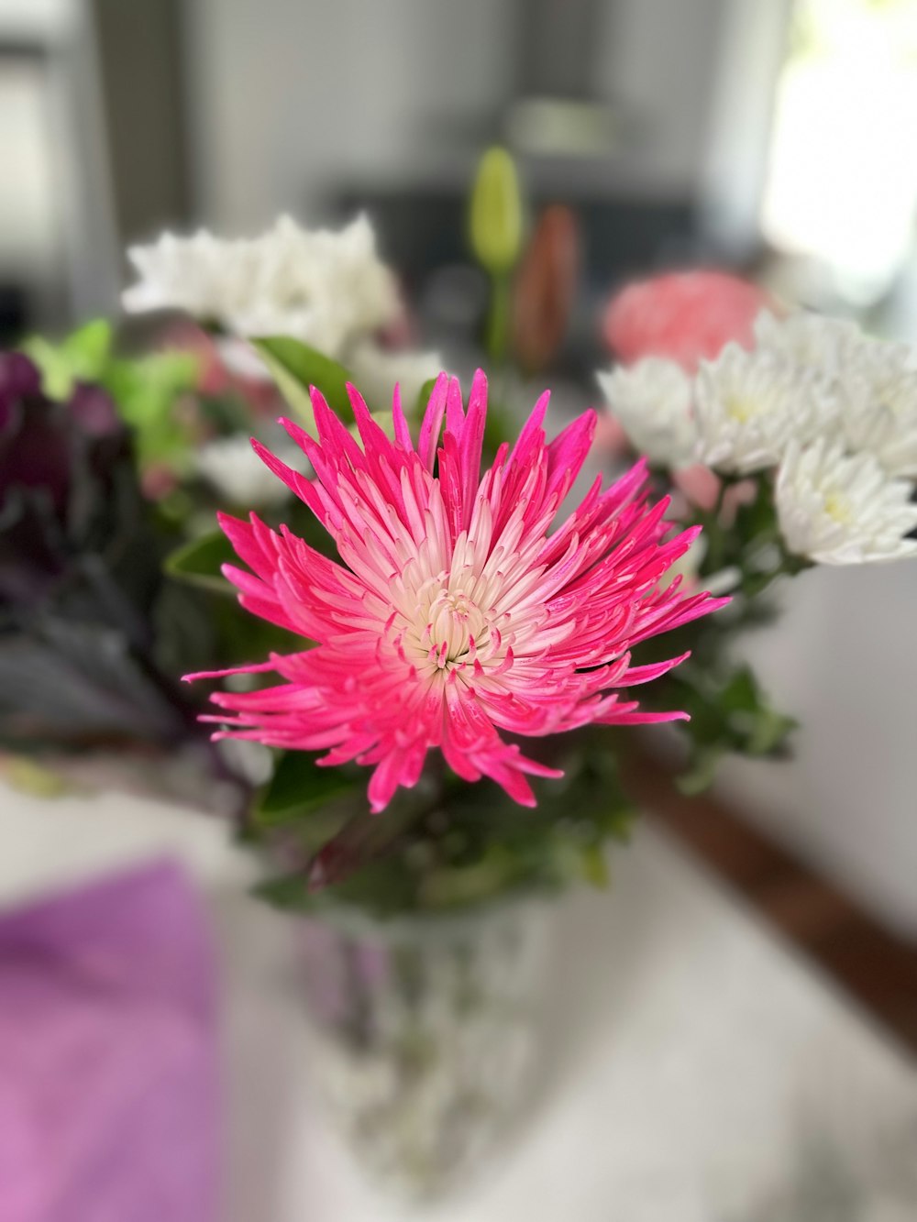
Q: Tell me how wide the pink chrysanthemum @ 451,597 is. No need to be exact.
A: 4 in
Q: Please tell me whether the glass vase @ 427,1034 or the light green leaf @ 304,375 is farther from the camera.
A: the glass vase
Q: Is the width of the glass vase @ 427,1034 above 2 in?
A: yep
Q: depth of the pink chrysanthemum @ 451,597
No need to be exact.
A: 11 in
